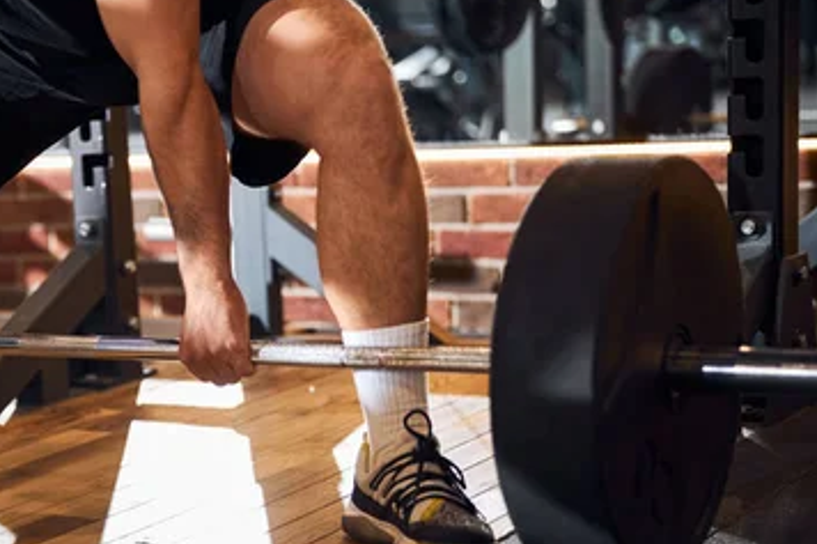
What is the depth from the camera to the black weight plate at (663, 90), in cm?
539.5
